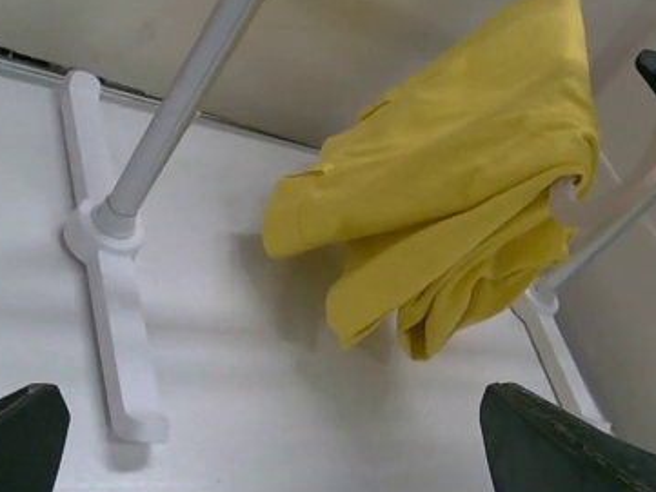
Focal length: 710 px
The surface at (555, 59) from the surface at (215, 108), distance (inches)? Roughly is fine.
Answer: About 15 inches
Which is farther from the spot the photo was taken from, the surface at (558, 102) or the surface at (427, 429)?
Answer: The surface at (427, 429)
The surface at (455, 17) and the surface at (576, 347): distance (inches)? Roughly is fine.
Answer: About 17 inches
